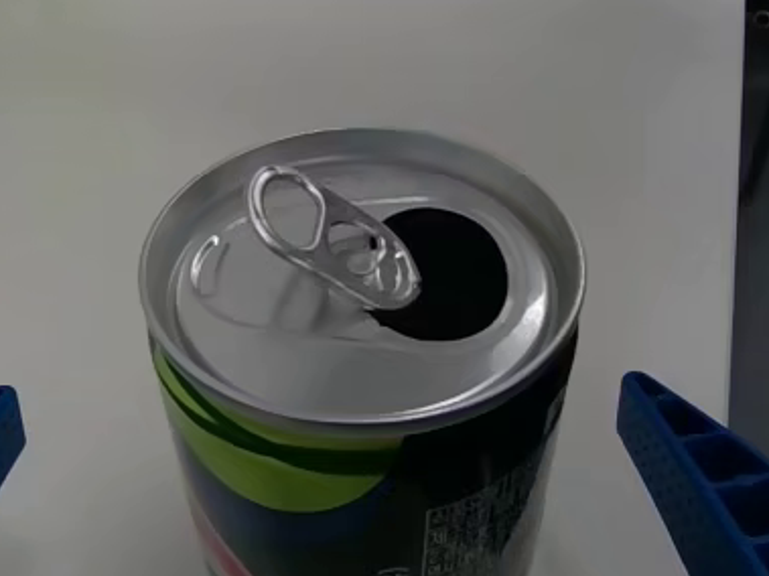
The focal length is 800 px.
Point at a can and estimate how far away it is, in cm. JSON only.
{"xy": [362, 398], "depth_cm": 8.1}
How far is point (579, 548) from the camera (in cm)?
16.9
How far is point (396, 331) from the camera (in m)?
0.09
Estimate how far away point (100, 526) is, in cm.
17.8
